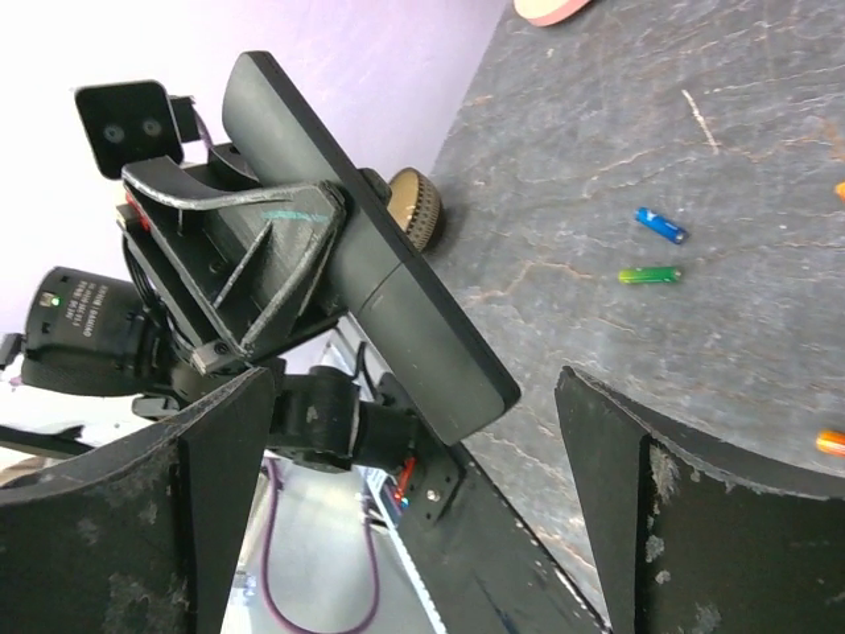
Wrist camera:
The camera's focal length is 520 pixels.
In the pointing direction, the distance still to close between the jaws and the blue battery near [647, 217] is 19.7 centimeters.
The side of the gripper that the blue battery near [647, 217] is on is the right.
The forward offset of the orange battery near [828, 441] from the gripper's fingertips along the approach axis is 2.2 centimeters.
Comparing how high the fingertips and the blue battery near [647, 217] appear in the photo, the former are lower.
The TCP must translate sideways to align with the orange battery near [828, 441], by 19.1 centimeters to the right.
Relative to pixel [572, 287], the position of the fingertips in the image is lower.
